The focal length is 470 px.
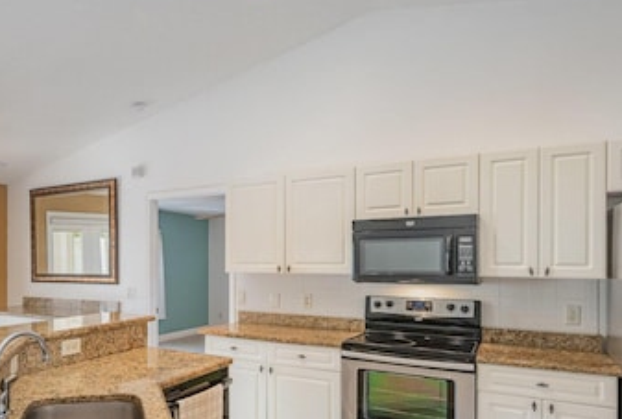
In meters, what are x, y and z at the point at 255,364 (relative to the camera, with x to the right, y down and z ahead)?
(-0.40, 1.10, 3.18)

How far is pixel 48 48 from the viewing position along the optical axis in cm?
287

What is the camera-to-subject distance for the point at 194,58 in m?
3.51

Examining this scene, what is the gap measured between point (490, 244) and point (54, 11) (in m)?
2.84

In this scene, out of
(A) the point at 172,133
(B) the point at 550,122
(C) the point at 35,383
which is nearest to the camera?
(C) the point at 35,383

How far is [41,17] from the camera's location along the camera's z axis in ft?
8.50

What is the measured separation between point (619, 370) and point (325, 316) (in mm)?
1708

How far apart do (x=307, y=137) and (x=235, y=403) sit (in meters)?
2.07

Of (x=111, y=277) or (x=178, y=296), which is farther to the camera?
(x=178, y=296)

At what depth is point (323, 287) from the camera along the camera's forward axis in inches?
142

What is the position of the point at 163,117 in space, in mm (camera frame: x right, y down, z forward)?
(-1389, -839, 4253)

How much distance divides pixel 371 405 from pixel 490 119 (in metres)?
1.96

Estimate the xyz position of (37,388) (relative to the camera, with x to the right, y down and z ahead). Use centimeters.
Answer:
(-105, 69, 158)

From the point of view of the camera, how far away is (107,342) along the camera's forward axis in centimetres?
220

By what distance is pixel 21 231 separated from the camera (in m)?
4.88

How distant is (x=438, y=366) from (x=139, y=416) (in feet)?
5.94

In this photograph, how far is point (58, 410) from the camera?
147cm

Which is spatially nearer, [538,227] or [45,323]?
[45,323]

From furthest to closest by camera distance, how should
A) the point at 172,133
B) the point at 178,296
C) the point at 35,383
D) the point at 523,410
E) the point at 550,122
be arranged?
the point at 178,296 > the point at 172,133 > the point at 550,122 > the point at 523,410 > the point at 35,383

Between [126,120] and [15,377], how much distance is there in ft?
9.97

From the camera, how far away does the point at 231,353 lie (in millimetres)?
3257

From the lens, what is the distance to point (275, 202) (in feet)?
11.4

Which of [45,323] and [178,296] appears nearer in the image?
[45,323]
